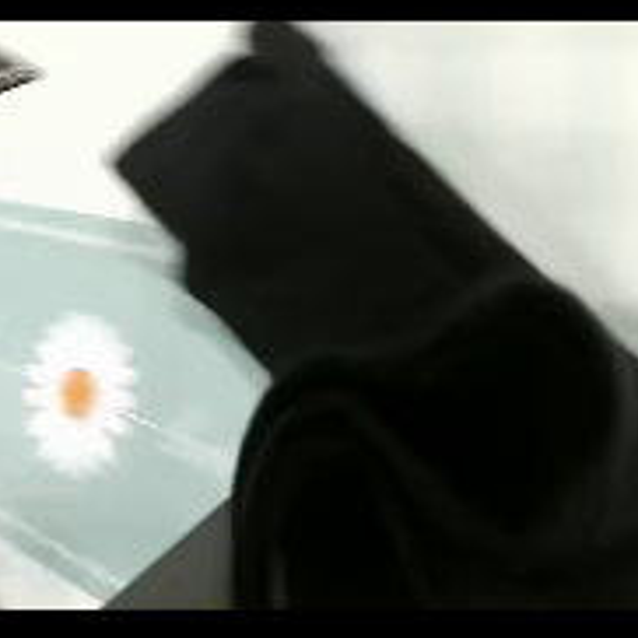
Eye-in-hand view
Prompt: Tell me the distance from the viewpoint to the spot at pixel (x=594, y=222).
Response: About 40.8 centimeters

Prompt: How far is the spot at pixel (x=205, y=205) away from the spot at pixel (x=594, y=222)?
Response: About 24.3 centimeters

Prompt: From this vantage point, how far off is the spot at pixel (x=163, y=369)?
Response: About 54.9 centimeters

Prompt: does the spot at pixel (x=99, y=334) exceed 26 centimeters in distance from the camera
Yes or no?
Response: Yes

